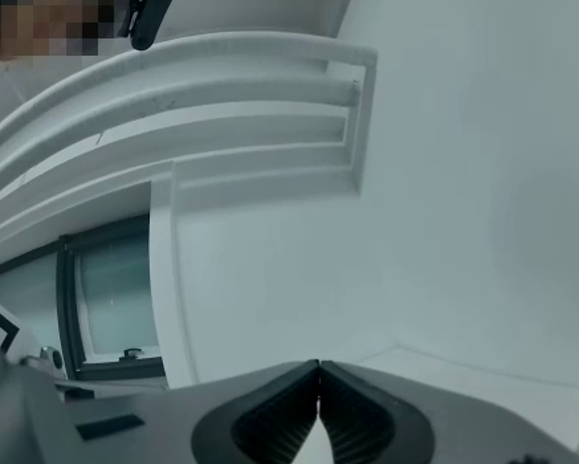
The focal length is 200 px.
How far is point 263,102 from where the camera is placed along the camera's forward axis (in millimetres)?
1034

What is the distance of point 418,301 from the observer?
639 millimetres

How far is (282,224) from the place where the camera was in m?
0.951

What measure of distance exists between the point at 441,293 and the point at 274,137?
1.132 m

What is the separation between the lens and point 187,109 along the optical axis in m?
0.976

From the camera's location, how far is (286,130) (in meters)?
1.126

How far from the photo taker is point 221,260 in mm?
864

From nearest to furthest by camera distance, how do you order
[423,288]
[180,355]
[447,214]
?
1. [447,214]
2. [423,288]
3. [180,355]

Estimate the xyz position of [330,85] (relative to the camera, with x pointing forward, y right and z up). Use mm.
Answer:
(876, 177, 725)

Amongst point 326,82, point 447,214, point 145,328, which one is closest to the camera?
point 447,214

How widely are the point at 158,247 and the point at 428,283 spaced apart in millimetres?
1100

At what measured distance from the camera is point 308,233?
0.946 meters

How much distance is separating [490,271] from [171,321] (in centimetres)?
110.0

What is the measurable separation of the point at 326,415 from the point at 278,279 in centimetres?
78.6

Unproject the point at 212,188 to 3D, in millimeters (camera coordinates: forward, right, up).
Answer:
(985, -381, 216)

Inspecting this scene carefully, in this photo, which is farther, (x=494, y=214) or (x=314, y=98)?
(x=314, y=98)

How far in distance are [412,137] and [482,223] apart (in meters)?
0.397

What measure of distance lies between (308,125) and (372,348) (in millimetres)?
1243

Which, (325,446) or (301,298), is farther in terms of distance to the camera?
(301,298)

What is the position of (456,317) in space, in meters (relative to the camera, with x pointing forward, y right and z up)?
(0.455, 0.518, -0.256)

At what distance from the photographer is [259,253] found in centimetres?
89.0

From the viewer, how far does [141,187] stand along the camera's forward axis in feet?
3.080

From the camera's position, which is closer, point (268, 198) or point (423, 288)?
point (423, 288)
